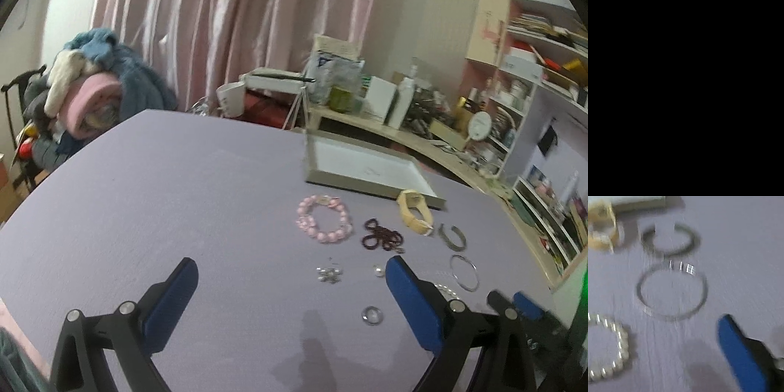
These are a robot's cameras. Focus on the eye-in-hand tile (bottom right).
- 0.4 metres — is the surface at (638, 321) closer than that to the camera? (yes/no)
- yes
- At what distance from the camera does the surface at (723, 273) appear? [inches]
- 10.0 inches
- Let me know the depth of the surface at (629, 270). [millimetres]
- 253 millimetres
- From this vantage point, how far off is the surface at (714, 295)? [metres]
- 0.233 metres
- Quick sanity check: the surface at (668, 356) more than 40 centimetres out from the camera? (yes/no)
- no
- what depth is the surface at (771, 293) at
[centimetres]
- 23.6 centimetres
